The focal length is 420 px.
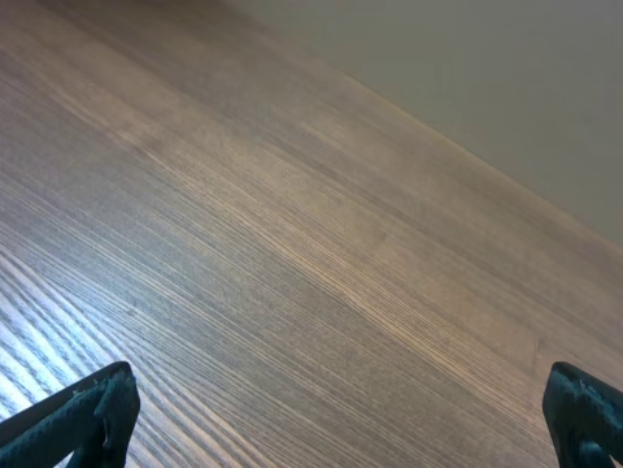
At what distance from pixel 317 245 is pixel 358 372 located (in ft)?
0.37

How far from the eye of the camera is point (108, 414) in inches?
3.43

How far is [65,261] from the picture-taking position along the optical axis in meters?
0.26

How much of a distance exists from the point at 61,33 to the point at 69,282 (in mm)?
311

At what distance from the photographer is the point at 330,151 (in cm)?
45.4

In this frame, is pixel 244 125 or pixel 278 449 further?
pixel 244 125

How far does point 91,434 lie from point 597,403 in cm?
9.5

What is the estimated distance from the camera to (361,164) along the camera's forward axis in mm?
457

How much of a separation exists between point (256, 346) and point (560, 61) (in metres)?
0.47

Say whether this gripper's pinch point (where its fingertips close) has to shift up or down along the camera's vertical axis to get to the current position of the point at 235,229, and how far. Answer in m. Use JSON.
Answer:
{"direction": "up", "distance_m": 0.037}

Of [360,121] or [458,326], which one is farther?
[360,121]

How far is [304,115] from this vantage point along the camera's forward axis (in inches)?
19.28

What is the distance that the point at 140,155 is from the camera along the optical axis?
13.81 inches

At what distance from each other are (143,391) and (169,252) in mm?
97

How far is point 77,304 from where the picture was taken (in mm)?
246

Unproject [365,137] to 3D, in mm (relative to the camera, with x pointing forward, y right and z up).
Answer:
(506, 66, 117)

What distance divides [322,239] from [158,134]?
170mm

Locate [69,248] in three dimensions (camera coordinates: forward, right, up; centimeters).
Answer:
(26.9, -14.8, -0.9)

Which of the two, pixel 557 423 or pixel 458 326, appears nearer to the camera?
pixel 557 423

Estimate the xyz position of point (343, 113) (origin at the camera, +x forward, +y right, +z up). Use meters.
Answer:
(0.527, 0.040, 0.151)

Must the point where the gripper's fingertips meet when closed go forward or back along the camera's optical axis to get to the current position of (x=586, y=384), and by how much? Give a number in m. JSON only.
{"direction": "back", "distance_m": 0.018}

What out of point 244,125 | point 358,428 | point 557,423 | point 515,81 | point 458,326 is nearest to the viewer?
point 557,423

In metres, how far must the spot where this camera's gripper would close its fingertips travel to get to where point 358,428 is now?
0.17

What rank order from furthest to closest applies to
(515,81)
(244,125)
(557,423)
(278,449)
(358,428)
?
1. (515,81)
2. (244,125)
3. (358,428)
4. (278,449)
5. (557,423)

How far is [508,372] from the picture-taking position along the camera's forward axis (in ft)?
1.04

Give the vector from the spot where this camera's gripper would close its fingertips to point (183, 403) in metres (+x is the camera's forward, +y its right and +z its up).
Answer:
(0.132, -0.074, -0.055)

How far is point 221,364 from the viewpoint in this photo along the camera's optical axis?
0.25 metres
